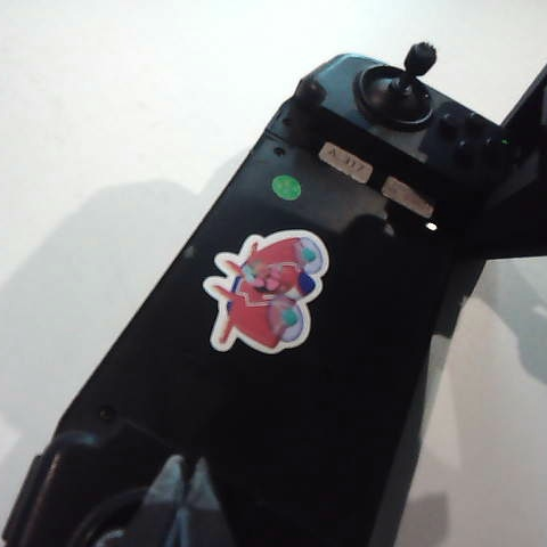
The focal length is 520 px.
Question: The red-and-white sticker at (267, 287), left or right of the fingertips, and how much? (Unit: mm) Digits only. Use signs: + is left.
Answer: -17

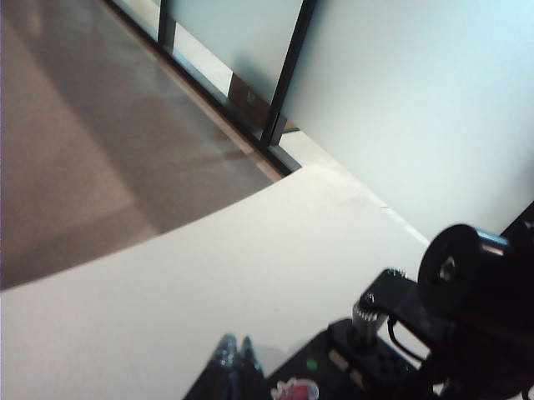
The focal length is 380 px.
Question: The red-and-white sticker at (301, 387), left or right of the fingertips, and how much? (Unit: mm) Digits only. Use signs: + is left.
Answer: -32

